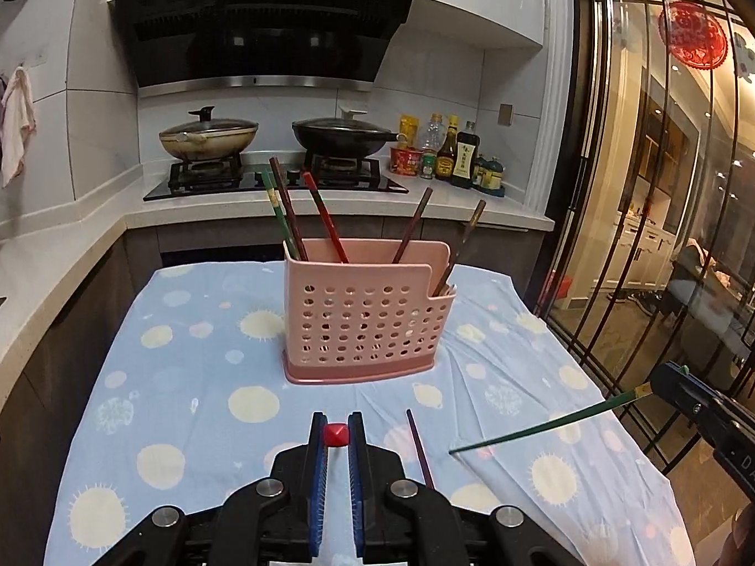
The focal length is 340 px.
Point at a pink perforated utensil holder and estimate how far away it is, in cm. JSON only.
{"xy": [365, 319], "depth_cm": 34.3}
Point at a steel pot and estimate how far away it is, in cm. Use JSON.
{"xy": [208, 139], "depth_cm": 80.2}
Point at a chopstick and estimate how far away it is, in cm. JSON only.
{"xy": [328, 219], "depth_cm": 33.2}
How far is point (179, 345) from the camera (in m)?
0.41
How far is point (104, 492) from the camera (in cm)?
23.4
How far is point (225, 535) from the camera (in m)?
0.06
